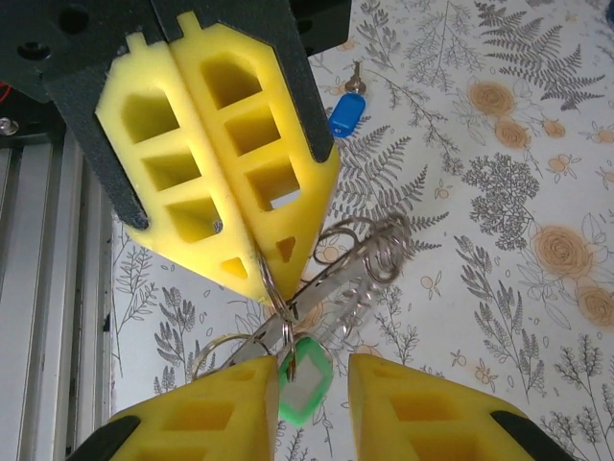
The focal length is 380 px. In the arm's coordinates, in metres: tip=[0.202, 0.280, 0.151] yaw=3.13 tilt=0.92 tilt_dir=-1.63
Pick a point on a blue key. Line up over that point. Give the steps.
Blue key: pixel (343, 113)
Spot straight below the gripper: (298, 403)
Gap right in the picture ≈ 0.037 m
Gap up in the picture ≈ 0.215 m
Picture right, in the arm's axes = (cos(yaw), sin(yaw)) = (cos(3.13), sin(3.13)) = (-1.000, 0.012)
Picture up, in the arm's axes = (-sin(yaw), cos(yaw)) = (-0.012, -1.000)
Move = gap right * picture right + gap up * picture up = 0.037 * (-1.000, 0.012) + 0.215 * (-0.012, -1.000) = (-0.040, -0.215) m
New position = tip + move = (0.202, 0.280) + (-0.040, -0.215) = (0.162, 0.065) m
Length of the move = sqrt((-0.040)^2 + (-0.215)^2) = 0.219 m
Lined up before the move (within 0.02 m)? 0.219 >= 0.02, so no
